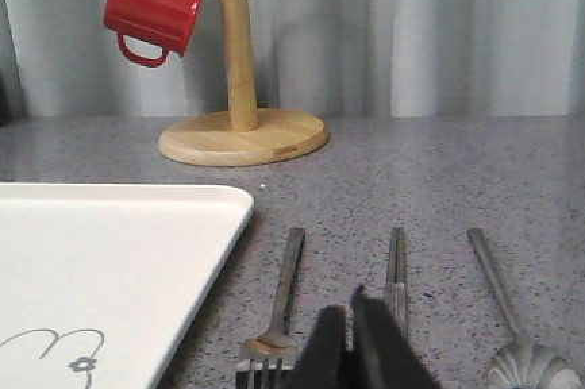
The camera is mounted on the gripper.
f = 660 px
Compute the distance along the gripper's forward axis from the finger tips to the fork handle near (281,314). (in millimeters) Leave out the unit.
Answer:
181
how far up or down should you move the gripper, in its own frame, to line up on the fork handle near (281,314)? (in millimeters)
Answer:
down by 108
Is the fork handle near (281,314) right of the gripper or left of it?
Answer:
left
